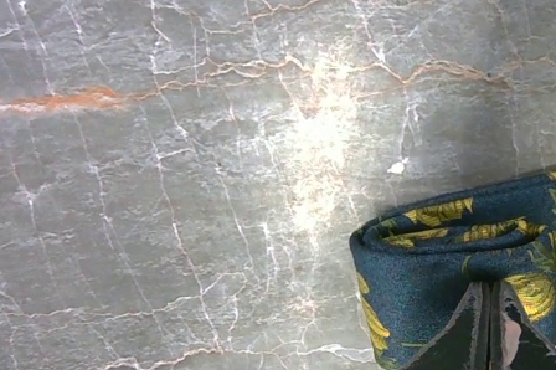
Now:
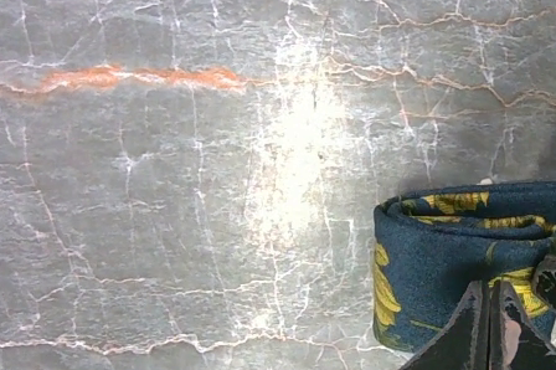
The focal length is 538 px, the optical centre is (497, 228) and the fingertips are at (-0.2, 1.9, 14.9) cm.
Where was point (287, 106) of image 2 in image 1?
[174, 116]
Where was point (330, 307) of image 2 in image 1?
[261, 315]
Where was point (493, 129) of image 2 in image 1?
[394, 110]
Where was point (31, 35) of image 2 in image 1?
out of view
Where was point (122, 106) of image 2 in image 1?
[8, 140]
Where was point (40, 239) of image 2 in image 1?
out of view
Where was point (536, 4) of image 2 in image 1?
out of view
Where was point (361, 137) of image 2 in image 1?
[257, 138]
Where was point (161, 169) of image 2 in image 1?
[63, 198]
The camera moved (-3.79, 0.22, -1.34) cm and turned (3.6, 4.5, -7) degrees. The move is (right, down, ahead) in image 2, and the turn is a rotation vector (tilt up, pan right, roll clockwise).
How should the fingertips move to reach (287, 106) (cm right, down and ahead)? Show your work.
Same point in image 1: (174, 116)
Lens distortion: small
Without the rotation = (174, 116) rotated by (-3.6, -4.5, 7) degrees = (134, 104)
Disparity in x = 134 - 287 = -153 px
Pixels from centre = 134 - 497 = -363 px
Depth = (focal length * move right - pixels from centre * move ahead) / disparity = (538 * (-3.79) - (-363) * (-1.34)) / (-153) = (-2039.02 - 486.42) / (-153) = -2525.44 / (-153) = 16.5 cm
Right of the camera = (x - centre x) * depth / focal length = (287 - 497) * 16.5 / 538 = -6.4 cm
Down from the camera = (y - centre y) * depth / focal length = (106 - 228) * 16.5 / 538 = -3.7 cm
From the fingertips = (right, down, depth) - fingertips = (-6.4, -3.7, 16.5) - (-0.2, 1.9, 14.9) = (-6.2, -5.6, 1.6) cm
Between the fingers? no
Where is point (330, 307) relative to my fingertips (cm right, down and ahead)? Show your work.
Same point in image 1: (261, 315)
Lens distortion: small
Without the rotation = (261, 315) rotated by (-3.6, -4.5, 7) degrees = (194, 320)
Disparity in x = 194 - 330 = -136 px
Pixels from centre = 194 - 497 = -303 px
Depth = (focal length * move right - pixels from centre * move ahead) / disparity = (538 * (-3.79) - (-303) * (-1.34)) / (-136) = (-2039.02 - 406.02) / (-136) = -2445.04 / (-136) = 18.0 cm
Right of the camera = (x - centre x) * depth / focal length = (330 - 497) * 18.0 / 538 = -5.6 cm
Down from the camera = (y - centre y) * depth / focal length = (307 - 228) * 18.0 / 538 = 2.6 cm
From the fingertips = (right, down, depth) - fingertips = (-5.6, 2.6, 18.0) - (-0.2, 1.9, 14.9) = (-5.4, 0.7, 3.1) cm
Between the fingers? no
